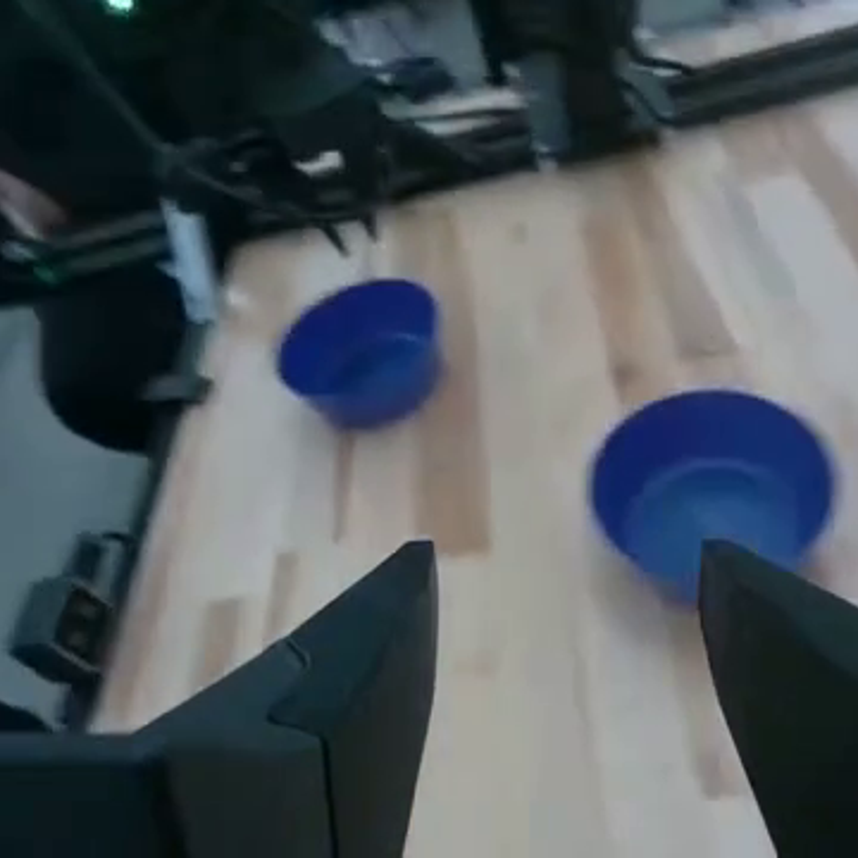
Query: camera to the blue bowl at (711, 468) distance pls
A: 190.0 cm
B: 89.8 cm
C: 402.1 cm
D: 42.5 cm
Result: D
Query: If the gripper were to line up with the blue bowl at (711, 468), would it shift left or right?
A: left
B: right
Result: B
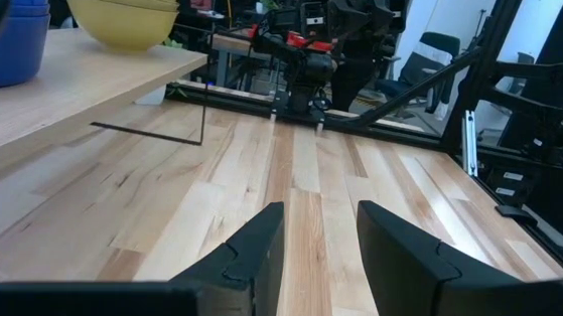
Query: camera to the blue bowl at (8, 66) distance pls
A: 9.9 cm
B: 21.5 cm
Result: B
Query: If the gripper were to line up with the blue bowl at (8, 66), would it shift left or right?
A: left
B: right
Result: A
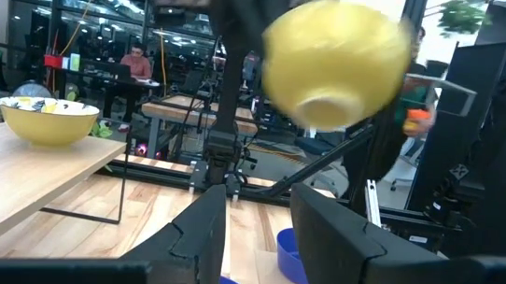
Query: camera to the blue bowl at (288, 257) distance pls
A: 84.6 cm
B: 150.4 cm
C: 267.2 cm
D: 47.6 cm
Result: D
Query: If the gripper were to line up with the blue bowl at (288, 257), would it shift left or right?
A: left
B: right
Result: B
